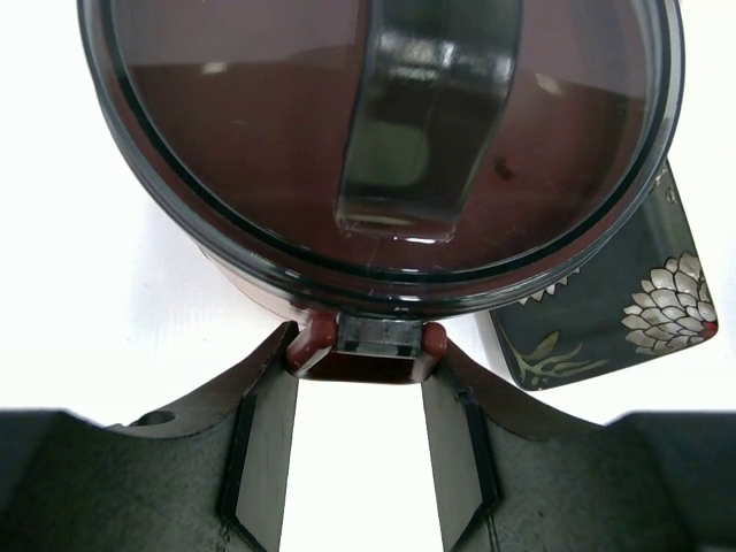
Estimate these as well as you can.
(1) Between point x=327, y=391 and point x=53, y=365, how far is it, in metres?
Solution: 0.186
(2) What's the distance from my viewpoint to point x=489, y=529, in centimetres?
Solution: 7.3
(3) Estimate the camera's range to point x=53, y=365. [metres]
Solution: 0.300
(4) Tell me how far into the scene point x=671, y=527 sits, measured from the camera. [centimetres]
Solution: 3.4
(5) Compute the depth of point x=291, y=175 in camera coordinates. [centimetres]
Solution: 10.1
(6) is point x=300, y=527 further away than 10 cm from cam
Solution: yes
